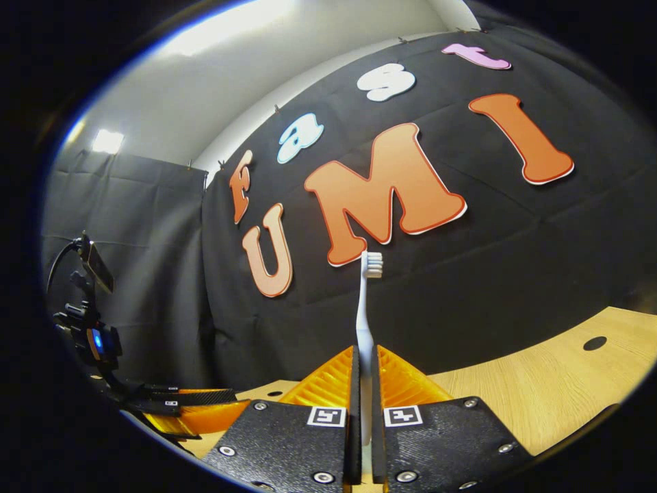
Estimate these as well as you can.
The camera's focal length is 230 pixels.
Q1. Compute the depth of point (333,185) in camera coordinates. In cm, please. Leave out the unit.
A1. 58.3

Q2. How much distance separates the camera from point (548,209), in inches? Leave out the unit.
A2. 10.2

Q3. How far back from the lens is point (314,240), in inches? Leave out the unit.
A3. 24.9

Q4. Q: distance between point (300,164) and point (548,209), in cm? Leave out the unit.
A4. 71.8

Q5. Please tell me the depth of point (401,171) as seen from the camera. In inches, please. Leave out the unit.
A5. 18.1

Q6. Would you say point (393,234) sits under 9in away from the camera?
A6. No.

